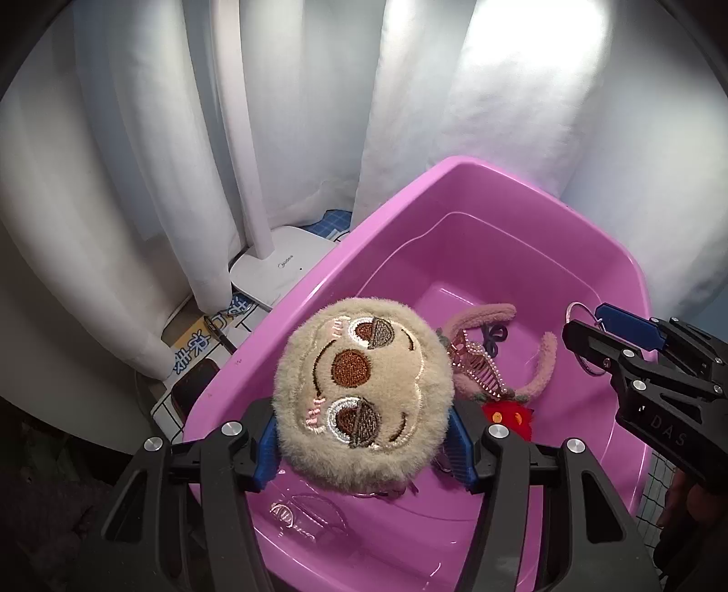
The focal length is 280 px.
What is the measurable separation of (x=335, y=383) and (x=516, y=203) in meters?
0.274

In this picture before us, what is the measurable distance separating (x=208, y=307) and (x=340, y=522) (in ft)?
1.001

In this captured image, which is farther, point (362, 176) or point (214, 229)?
point (362, 176)

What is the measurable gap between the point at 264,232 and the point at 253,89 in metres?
0.193

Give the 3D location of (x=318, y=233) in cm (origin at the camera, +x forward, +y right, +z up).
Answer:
(43.7, -7.4, 11.4)

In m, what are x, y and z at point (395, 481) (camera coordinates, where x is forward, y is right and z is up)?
(0.072, 0.009, -0.053)

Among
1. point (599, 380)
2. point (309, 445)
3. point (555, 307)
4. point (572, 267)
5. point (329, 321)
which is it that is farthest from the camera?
point (555, 307)

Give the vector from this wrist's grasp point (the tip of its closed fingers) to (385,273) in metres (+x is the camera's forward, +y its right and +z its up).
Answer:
(0.092, 0.017, 0.059)

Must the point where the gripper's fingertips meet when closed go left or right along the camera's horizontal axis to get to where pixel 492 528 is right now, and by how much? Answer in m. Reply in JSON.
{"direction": "right", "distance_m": 0.028}

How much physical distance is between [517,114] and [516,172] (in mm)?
68

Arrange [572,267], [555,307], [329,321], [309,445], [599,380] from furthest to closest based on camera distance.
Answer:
1. [555,307]
2. [572,267]
3. [599,380]
4. [329,321]
5. [309,445]

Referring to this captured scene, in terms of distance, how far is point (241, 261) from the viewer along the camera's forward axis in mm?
381

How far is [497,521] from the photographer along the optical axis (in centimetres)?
4.3

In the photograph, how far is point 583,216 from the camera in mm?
219

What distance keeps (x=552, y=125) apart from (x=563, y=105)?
2.5 cm

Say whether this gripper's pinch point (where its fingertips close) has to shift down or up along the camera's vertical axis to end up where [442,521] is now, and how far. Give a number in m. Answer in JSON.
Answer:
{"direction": "down", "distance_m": 0.191}

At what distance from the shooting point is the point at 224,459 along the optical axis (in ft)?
0.200

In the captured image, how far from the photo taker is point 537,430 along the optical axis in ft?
0.802

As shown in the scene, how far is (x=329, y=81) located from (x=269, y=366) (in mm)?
351

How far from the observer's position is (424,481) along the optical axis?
9.65 inches

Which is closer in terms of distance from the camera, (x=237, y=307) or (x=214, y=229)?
(x=214, y=229)

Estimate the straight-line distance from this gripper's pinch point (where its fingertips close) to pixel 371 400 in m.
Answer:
0.049

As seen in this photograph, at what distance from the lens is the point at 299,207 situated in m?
0.394

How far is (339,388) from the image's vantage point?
0.083 metres

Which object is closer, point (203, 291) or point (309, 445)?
point (309, 445)

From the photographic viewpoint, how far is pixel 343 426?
3.05 inches

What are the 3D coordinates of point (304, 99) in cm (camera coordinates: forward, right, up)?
(26.1, -7.1, 24.4)
